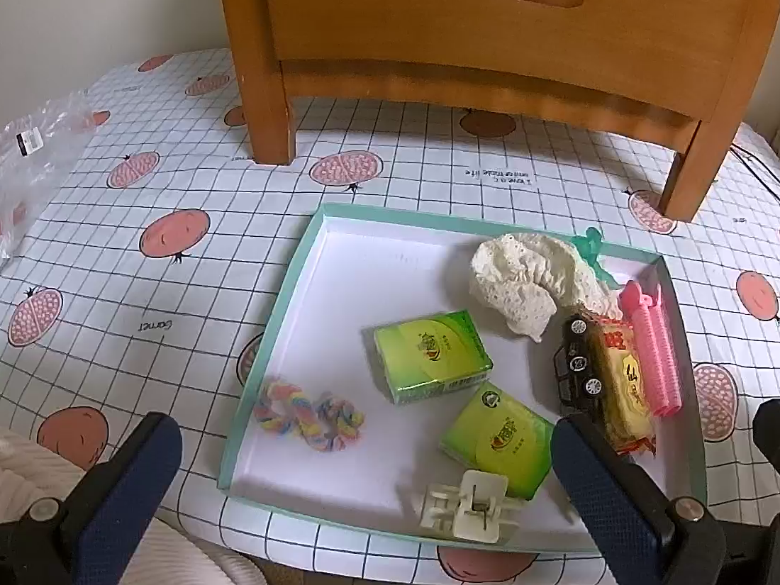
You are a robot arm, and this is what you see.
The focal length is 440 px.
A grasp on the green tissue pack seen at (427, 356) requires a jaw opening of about 0.07 meters.
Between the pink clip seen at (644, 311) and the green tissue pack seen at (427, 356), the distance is 0.17 meters.
